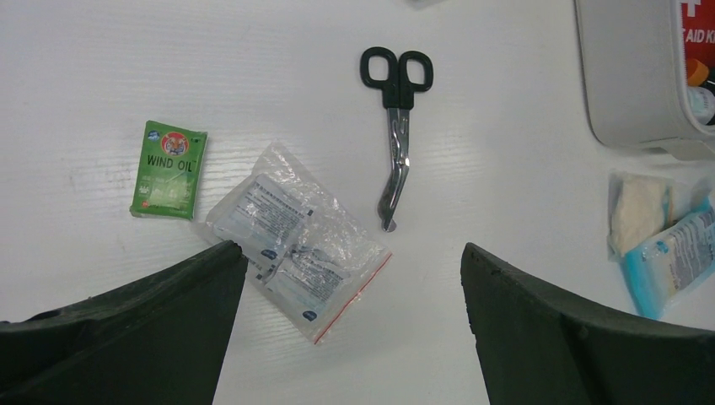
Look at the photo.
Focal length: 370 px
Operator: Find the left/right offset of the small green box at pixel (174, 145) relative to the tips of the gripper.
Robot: Left: 0.112 m
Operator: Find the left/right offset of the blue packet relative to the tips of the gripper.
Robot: Right: 0.326 m
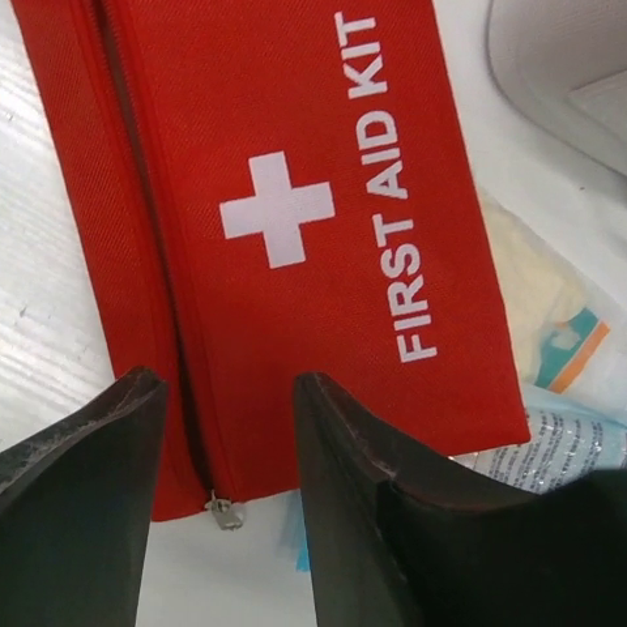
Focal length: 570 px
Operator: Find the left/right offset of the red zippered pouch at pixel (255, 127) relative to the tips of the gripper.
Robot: Right: 0.008 m
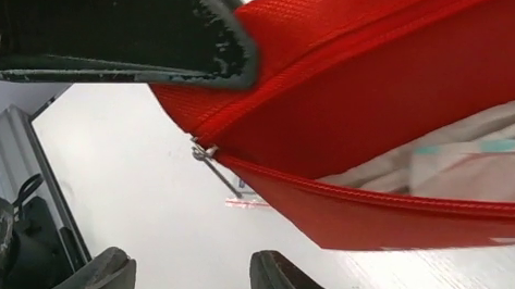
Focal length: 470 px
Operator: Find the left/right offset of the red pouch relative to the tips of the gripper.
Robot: Right: 0.055 m
